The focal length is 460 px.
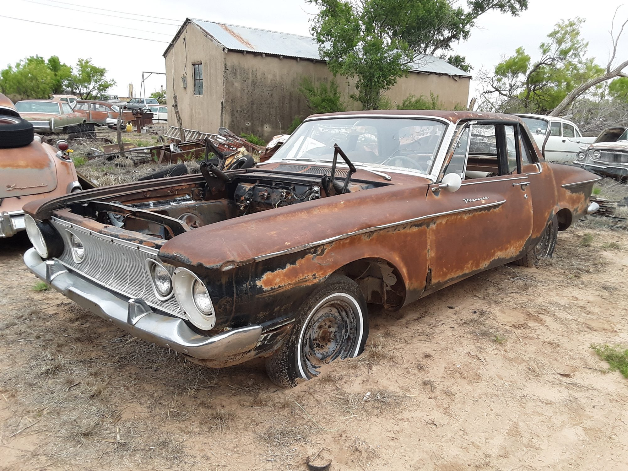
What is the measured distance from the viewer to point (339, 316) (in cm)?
291

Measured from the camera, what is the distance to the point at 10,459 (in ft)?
7.02

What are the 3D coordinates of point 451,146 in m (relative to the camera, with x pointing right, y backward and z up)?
(1.01, -3.41, 0.66)

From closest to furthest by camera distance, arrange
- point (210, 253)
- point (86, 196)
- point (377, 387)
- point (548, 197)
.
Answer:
point (210, 253) → point (377, 387) → point (86, 196) → point (548, 197)

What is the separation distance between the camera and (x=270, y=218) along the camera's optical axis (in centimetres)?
246

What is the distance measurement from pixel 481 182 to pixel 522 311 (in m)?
1.17

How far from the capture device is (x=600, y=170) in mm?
9398

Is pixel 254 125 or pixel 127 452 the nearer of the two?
pixel 127 452

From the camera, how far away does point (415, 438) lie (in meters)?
2.34

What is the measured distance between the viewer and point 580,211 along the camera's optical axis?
5234mm

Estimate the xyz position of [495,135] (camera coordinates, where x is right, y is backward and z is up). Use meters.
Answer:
(1.59, -4.06, 0.87)

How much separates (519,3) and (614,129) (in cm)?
1675

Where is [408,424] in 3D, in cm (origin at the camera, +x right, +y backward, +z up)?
(50, -245, -100)

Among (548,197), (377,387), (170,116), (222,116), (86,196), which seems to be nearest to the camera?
(377,387)

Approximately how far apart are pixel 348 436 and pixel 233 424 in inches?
23.4

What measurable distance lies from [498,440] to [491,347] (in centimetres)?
101

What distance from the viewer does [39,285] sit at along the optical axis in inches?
164

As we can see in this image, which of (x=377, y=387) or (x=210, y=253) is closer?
(x=210, y=253)

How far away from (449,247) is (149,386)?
2184 millimetres

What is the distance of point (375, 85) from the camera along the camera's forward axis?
48.1ft

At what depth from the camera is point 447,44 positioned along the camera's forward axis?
23.5 m

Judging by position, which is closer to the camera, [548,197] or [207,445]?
[207,445]

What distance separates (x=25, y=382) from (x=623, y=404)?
3.48 metres
